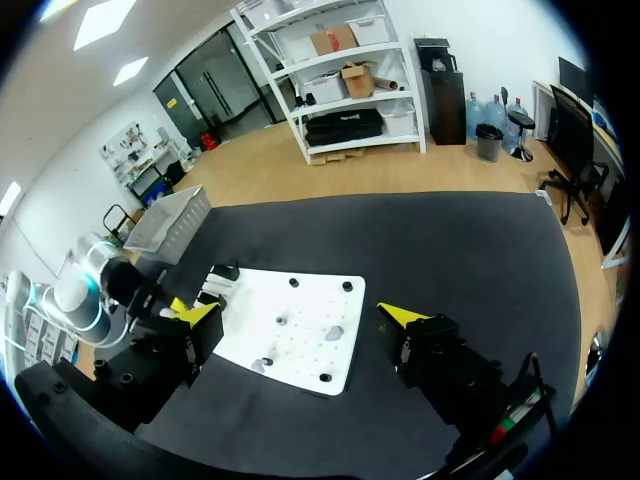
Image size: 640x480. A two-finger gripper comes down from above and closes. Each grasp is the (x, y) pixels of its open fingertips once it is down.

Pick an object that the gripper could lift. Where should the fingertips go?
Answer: [[254, 347], [282, 387]]

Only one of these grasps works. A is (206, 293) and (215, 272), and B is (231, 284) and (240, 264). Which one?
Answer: B

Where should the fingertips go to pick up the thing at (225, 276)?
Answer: [[225, 289], [232, 260]]

